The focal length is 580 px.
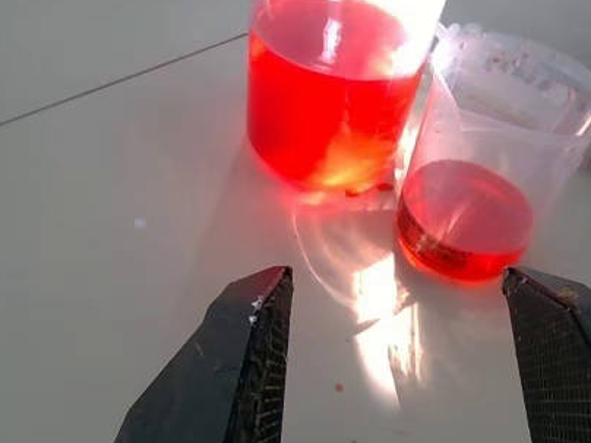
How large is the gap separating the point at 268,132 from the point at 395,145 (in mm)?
67

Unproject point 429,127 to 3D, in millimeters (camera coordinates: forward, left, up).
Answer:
(240, -56, 39)

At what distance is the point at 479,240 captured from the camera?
25.2 cm

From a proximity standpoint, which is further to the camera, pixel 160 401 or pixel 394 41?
pixel 394 41

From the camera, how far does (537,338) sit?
0.09 metres

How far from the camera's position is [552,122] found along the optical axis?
10.13 inches

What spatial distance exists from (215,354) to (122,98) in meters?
0.29

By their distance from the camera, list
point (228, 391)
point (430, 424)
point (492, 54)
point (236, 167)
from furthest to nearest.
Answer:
point (236, 167) → point (492, 54) → point (430, 424) → point (228, 391)

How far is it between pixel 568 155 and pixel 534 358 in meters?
0.16

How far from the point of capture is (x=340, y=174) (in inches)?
11.50

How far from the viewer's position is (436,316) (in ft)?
0.82

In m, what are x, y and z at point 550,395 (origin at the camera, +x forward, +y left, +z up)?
(0.079, -0.037, -0.025)

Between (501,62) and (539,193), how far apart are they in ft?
0.21

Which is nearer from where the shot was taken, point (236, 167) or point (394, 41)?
point (394, 41)

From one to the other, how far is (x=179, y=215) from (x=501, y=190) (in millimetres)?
145

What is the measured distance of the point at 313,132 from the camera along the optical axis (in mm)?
275

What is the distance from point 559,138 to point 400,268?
0.09m

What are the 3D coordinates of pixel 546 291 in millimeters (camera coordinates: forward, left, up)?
(81, -36, -10)

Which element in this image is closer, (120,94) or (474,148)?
(474,148)

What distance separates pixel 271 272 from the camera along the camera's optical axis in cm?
9.6

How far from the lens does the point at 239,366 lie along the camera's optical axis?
69 mm

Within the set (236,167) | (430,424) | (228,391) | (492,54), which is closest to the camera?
(228,391)

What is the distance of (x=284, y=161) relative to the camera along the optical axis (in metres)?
0.29
